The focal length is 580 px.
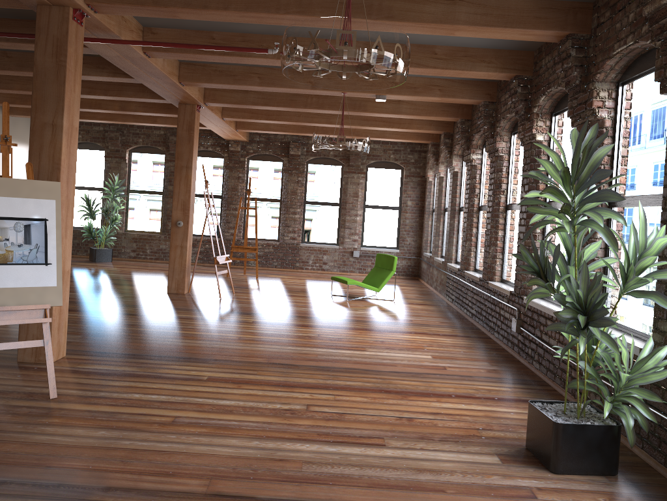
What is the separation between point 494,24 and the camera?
16.1ft

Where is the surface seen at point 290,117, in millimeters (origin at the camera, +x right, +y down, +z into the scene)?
(-798, -1982, 10799)

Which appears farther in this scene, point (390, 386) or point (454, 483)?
point (390, 386)

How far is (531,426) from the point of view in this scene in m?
3.73

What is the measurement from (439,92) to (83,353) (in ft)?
17.8

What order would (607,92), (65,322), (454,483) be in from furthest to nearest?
(65,322)
(607,92)
(454,483)

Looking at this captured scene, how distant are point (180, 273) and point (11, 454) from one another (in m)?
6.22

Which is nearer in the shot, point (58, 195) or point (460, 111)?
point (58, 195)

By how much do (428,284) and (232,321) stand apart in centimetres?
628

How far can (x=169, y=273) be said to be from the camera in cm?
938

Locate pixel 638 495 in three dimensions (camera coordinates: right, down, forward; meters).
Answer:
(1.70, 1.51, 3.21)

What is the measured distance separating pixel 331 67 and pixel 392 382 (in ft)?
9.26

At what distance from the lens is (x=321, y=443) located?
12.0 feet

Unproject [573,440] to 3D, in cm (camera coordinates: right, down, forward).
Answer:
(142, 128, 341)

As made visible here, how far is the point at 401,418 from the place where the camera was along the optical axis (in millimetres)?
4209

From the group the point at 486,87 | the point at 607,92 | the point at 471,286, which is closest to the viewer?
the point at 607,92

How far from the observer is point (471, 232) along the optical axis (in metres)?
9.25

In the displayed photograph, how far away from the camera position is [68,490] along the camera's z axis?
286cm

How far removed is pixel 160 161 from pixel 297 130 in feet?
13.6

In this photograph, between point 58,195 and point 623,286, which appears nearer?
point 623,286

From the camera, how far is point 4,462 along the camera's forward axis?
3115 millimetres

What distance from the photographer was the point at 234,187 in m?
14.2

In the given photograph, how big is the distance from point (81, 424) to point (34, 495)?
3.06 feet
